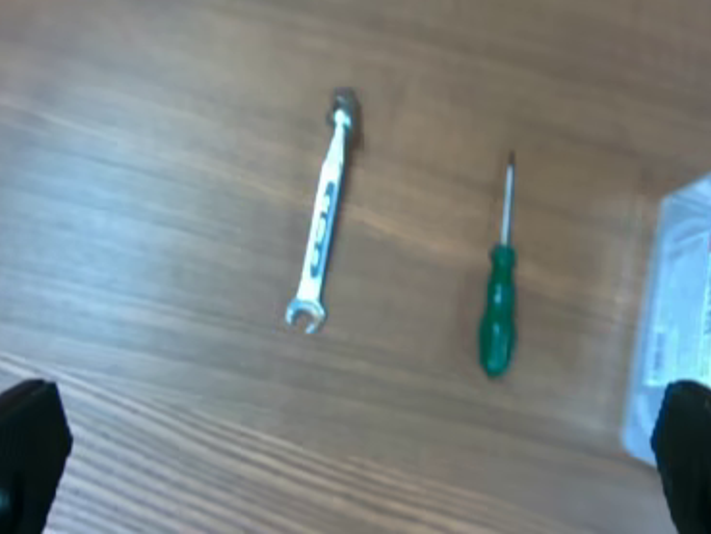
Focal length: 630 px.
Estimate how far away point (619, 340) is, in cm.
37.2
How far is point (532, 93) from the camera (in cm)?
40.7
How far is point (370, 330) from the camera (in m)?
0.354
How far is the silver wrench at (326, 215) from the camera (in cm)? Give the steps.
Real span ≈ 13.5 cm
Edge pixels: (305, 314), (353, 92)
Span in pixels = √((353 − 305)² + (314 − 92)²) = 227 px
Depth = focal length × real span ÷ span in pixels = 630 × 13.5 ÷ 227 = 37.5 cm
